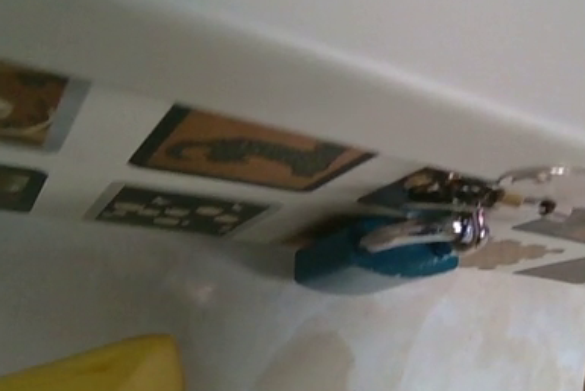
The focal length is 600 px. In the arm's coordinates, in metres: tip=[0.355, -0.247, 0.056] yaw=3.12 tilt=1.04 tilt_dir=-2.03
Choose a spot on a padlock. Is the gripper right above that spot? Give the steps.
Padlock: pixel (374, 256)
Spot straight below the gripper: (269, 383)
Offset right in the picture ≈ 0.002 m
Offset up in the picture ≈ 0.020 m
Picture right, in the arm's axes = (cos(yaw), sin(yaw)) = (cos(3.12), sin(3.12)) = (-1.000, 0.022)
Picture up, in the arm's axes = (-sin(yaw), cos(yaw)) = (-0.022, -1.000)
Move = offset right * picture right + offset up * picture up = 0.002 * (-1.000, 0.022) + 0.020 * (-0.022, -1.000) = (-0.002, -0.020) m
New position = tip + move = (0.355, -0.247) + (-0.002, -0.020) = (0.353, -0.267) m
Length of the move = sqrt((-0.002)^2 + (-0.020)^2) = 0.02010 m
Lined up (within 0.02 m)? 0.02010 >= 0.02, so no
